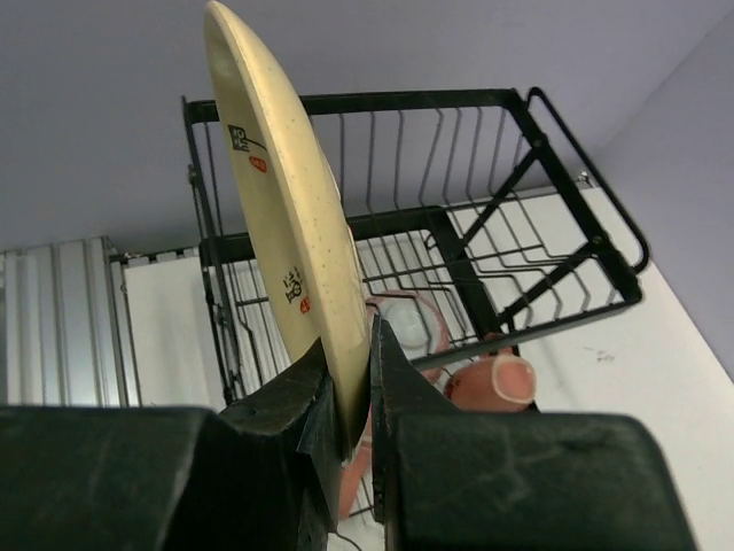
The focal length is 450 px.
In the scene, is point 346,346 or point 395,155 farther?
point 395,155

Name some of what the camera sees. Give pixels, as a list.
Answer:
- cream floral plate [275,195]

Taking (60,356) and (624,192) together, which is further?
(624,192)

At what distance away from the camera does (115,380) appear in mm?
426

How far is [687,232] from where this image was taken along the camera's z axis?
618mm

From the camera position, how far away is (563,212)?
2.217ft

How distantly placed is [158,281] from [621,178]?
2.207 feet

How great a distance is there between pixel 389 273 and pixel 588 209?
25.8 centimetres

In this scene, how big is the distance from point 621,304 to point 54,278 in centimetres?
51.8

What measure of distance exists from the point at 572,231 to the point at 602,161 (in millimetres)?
154

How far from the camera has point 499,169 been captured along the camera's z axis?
0.644 metres

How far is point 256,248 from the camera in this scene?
0.712 feet

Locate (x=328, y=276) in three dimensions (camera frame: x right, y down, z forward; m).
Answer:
(-0.010, 0.001, 0.097)

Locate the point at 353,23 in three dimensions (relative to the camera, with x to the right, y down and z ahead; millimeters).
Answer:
(-18, -202, 363)

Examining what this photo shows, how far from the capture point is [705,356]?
1.996 ft

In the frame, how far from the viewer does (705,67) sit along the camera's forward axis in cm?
55.5

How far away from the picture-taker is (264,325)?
0.477m

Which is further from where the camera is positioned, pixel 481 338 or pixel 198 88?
pixel 481 338
